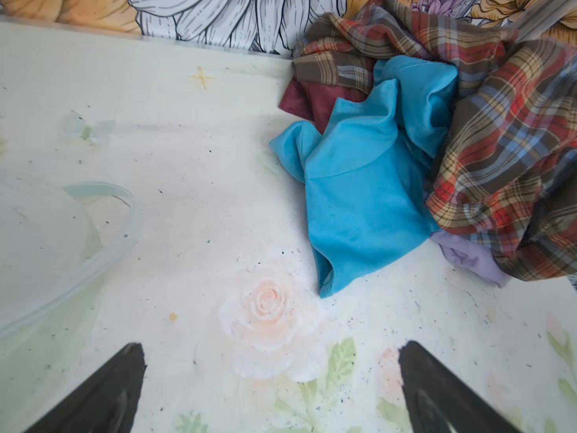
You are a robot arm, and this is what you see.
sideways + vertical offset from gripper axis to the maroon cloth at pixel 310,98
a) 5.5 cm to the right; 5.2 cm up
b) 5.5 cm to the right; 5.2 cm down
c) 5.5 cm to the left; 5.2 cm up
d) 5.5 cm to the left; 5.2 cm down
a)
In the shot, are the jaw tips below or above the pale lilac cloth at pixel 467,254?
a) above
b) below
b)
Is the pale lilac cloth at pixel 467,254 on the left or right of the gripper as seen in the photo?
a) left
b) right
b)
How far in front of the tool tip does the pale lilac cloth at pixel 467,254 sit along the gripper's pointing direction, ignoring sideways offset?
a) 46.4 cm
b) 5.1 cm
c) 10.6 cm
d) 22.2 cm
d)
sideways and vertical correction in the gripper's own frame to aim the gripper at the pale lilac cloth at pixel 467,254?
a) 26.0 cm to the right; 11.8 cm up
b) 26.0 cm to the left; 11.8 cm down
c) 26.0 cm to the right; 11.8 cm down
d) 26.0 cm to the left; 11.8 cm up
c)
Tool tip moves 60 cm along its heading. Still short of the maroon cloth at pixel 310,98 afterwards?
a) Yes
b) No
b)
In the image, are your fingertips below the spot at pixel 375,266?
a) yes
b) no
a)
